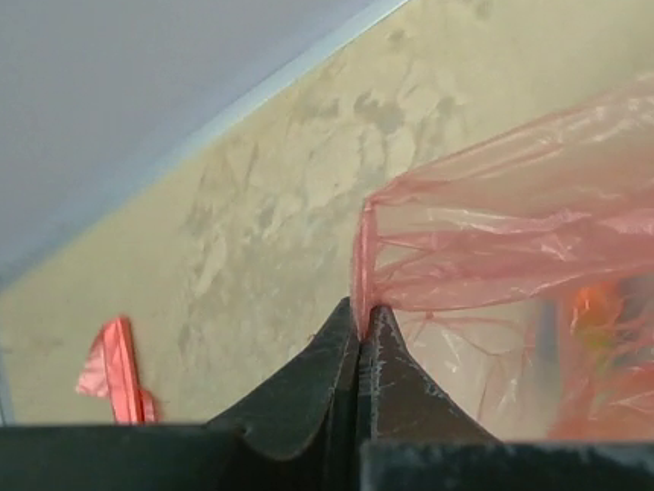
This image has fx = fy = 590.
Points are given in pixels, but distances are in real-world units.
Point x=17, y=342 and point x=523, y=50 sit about 504mm from each other.
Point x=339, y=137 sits 480mm from the camera.
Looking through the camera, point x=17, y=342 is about 568mm away.
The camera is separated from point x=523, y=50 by 431mm.
